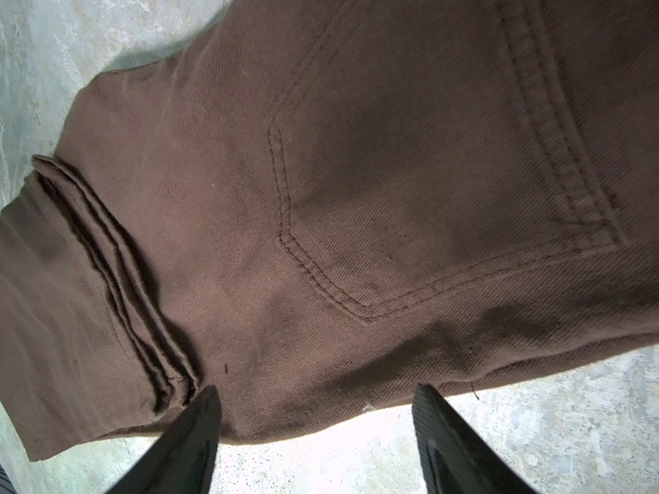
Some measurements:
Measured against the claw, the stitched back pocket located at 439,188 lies right.
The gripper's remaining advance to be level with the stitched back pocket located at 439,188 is 5.2cm.
